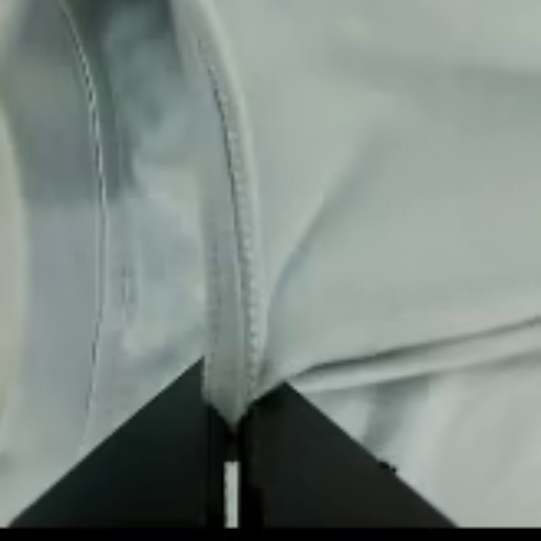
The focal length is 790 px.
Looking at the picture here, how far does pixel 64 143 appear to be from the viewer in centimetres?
20.6

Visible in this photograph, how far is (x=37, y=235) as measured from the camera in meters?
0.212

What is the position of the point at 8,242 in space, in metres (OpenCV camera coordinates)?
(-0.070, -0.007, 0.209)

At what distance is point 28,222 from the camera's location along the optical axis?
20.9 centimetres

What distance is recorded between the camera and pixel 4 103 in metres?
0.196

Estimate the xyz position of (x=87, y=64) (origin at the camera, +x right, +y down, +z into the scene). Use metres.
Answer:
(-0.047, -0.053, 0.201)

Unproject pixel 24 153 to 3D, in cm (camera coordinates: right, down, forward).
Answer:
(-6.3, -3.0, 20.3)

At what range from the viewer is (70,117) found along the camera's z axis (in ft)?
0.669

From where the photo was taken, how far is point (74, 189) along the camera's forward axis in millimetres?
211

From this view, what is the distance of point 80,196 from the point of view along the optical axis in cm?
21.2

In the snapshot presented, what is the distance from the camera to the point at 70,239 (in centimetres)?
21.5

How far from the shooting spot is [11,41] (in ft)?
0.629
